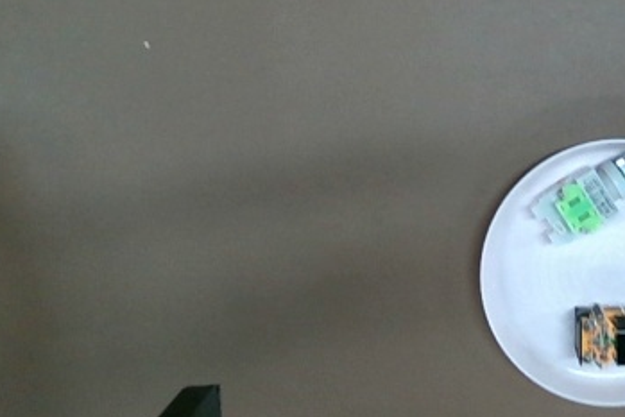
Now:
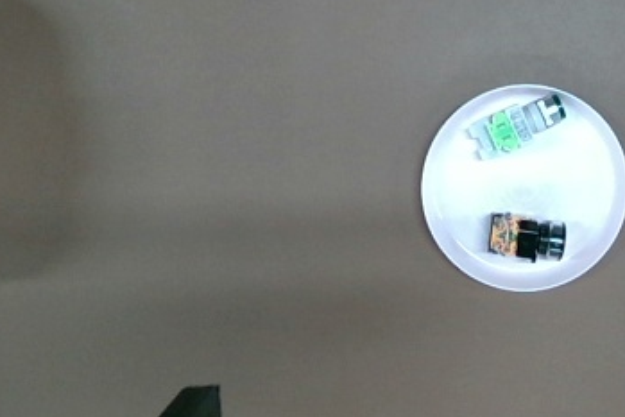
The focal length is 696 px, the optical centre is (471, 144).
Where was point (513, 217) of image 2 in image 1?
[604, 312]
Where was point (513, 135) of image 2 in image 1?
[591, 211]
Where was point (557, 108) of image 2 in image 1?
out of view
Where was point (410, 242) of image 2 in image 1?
[476, 358]
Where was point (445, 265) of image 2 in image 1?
[525, 385]
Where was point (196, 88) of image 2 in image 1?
[173, 205]
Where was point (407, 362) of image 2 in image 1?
out of view
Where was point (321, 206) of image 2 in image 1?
[356, 330]
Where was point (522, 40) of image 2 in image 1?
[582, 80]
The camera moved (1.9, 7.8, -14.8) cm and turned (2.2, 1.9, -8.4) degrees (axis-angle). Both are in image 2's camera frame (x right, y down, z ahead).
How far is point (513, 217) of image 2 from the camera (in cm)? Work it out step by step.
In image 1: (604, 312)
Lens distortion: small
Without the rotation = (604, 312) rotated by (-2.2, -1.9, 8.4) degrees = (554, 356)
Disparity in y = 356 − 217 = 139 px
Pixels from centre = 356 − 144 = 212 px
Depth = (focal length × move down − pixels from centre × move ahead) / disparity = (696 × 7.8 − 212 × (-14.8)) / 139 = (5428.8 − (-3137.6)) / 139 = 8566.4 / 139 = 61.6 cm
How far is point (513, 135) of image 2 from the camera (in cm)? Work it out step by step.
In image 1: (591, 211)
Lens distortion: small
Without the rotation = (591, 211) rotated by (-2.2, -1.9, 8.4) degrees = (555, 253)
Disparity in y = 253 − 135 = 118 px
Pixels from centre = 253 − 144 = 109 px
Depth = (focal length × move down − pixels from centre × move ahead) / disparity = (696 × 7.8 − 109 × (-14.8)) / 118 = (5428.8 − (-1613.2)) / 118 = 7042 / 118 = 59.7 cm
